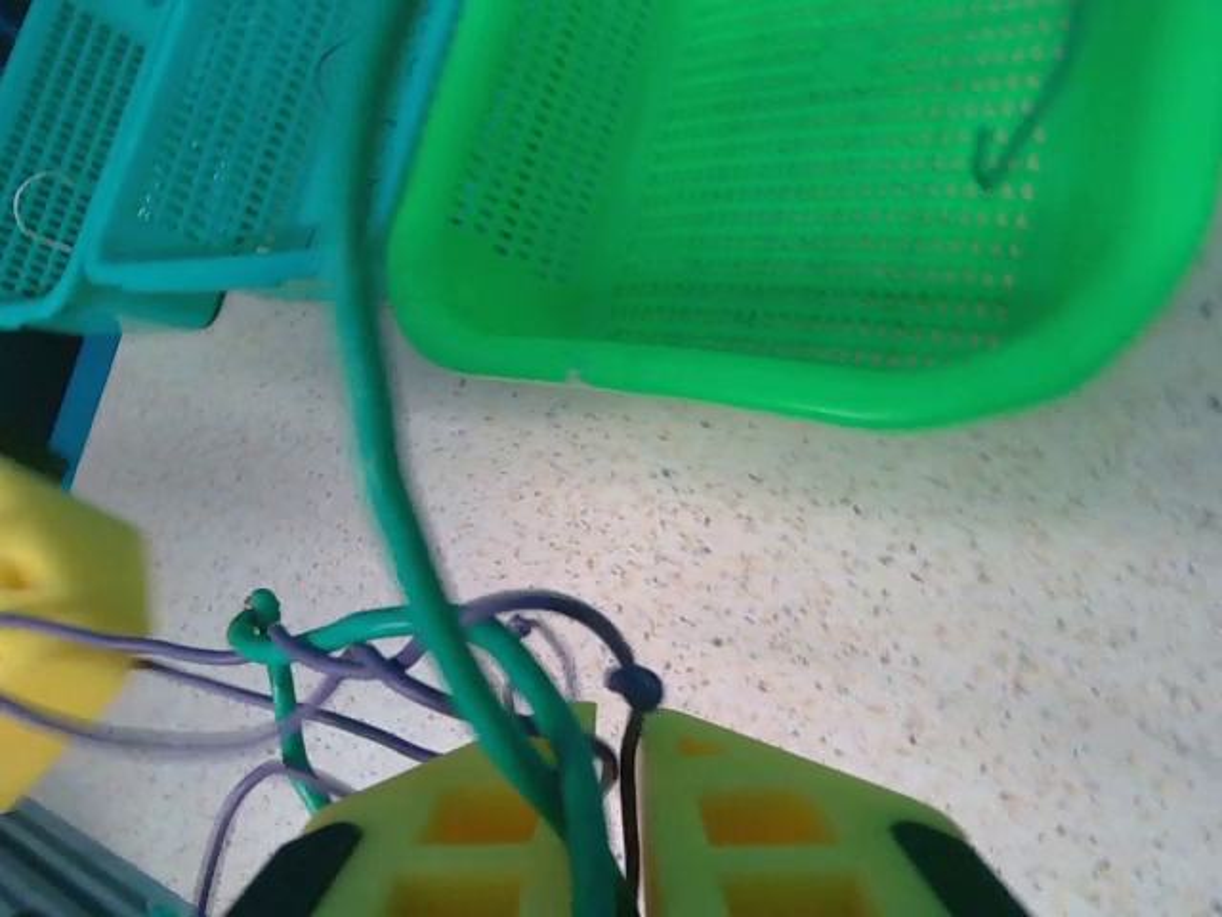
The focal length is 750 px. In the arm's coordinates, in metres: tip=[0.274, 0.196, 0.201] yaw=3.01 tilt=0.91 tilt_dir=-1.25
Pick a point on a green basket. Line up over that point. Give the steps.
Green basket: pixel (690, 199)
Spot straight below the gripper: (900, 731)
Gap right in the image: about -0.063 m
Gap up in the image: about 0.232 m
Image right, in the arm's axes = (cos(yaw), sin(yaw)) = (cos(3.01), sin(3.01)) = (-0.991, 0.131)
Image up, in the arm's axes = (-sin(yaw), cos(yaw)) = (-0.131, -0.991)
Move = gap right * image right + gap up * image up = -0.063 * (-0.991, 0.131) + 0.232 * (-0.131, -0.991) = (0.032, -0.238) m
New position = tip + move = (0.274, 0.196) + (0.032, -0.238) = (0.306, -0.042) m
Distance to move = sqrt(0.032^2 + (-0.238)^2) = 0.240 m
Already lined up (within 0.02 m)? 0.240 >= 0.02, so no
